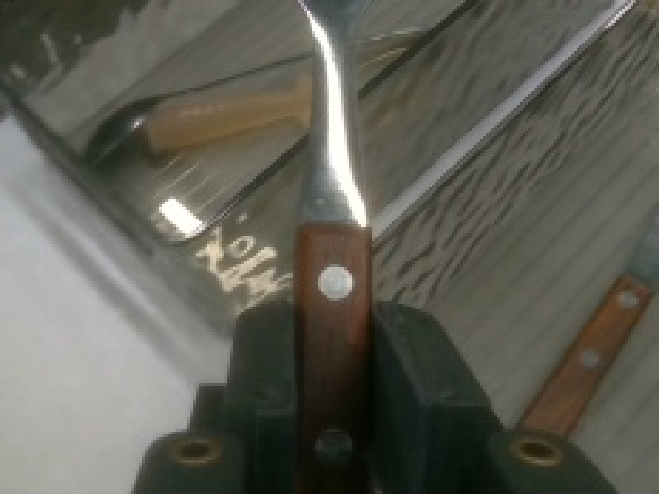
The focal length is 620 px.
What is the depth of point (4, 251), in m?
0.286
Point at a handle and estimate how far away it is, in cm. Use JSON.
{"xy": [552, 415], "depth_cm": 21.4}
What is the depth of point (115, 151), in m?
0.285
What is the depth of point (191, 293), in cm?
22.4
